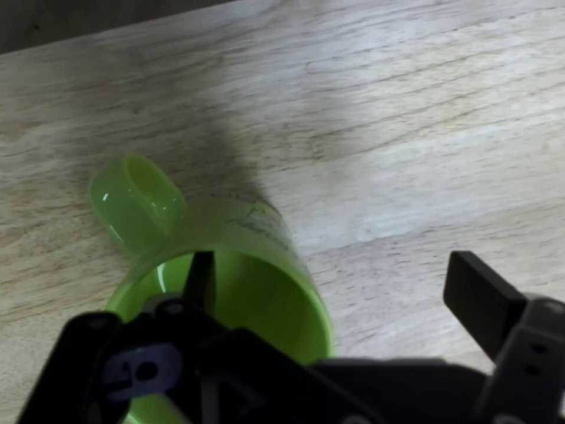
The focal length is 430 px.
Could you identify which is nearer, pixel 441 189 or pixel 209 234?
pixel 209 234

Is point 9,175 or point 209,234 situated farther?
point 9,175

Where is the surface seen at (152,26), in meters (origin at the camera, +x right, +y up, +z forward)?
(-0.064, 0.092, 0.210)

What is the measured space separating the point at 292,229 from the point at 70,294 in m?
0.133

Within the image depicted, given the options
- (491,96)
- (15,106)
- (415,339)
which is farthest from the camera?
(415,339)

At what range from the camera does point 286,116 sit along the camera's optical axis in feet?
0.749

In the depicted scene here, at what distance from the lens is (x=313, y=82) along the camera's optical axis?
0.740 ft

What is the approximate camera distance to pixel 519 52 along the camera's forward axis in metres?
0.234

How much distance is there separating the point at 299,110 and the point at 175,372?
0.506 feet

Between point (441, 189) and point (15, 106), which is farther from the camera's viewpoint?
point (441, 189)

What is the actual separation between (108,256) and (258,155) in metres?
0.102

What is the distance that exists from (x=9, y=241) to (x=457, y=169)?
250 millimetres

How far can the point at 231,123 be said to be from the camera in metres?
0.226

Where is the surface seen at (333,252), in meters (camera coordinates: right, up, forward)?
(0.029, -0.023, 0.251)

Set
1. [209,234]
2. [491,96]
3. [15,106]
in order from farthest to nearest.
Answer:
[491,96]
[15,106]
[209,234]

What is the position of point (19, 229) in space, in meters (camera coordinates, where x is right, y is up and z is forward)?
(-0.144, -0.010, 0.227)

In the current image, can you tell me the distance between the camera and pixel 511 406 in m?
0.076

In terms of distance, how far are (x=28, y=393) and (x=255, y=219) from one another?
190 millimetres

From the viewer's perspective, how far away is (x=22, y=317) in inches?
9.45

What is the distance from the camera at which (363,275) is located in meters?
0.257

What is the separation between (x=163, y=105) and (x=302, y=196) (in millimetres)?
89

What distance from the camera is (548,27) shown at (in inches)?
9.13

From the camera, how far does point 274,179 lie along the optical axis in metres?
0.236
